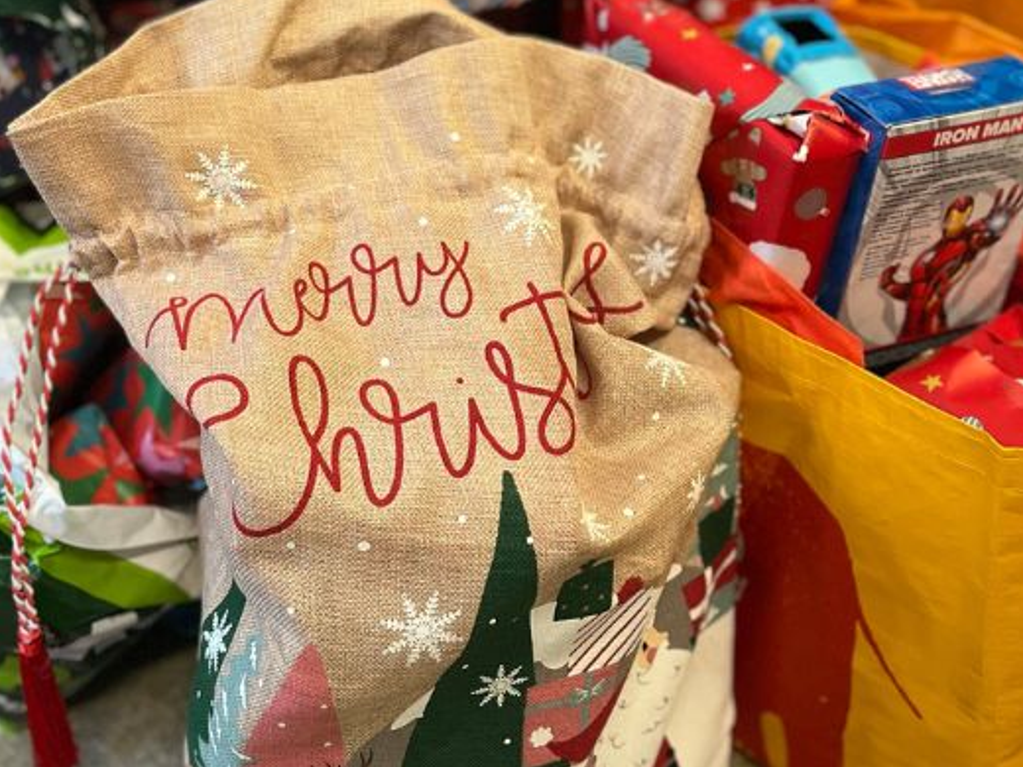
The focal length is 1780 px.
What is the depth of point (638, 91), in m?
1.18
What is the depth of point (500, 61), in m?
1.15
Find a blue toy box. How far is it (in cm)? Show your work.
Position in the image: (939, 199)
Endpoints: (872, 349), (1006, 58)
Apparent size = sqrt((1006 - 872)^2 + (349 - 58)^2) = 320 px
Physical size: about 22.0 cm
Distance from the camera = focal length * physical size / apparent size = 1780 * 22.0 / 320 = 122.4 cm
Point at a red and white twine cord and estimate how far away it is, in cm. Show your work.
Position in the image: (34, 451)
Endpoints: (18, 644), (58, 266)
Apparent size = sqrt((58 - 18)^2 + (644 - 266)^2) = 380 px
Physical size: about 25.1 cm
Distance from the camera = focal length * physical size / apparent size = 1780 * 25.1 / 380 = 117.6 cm
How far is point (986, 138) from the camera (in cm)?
119.7
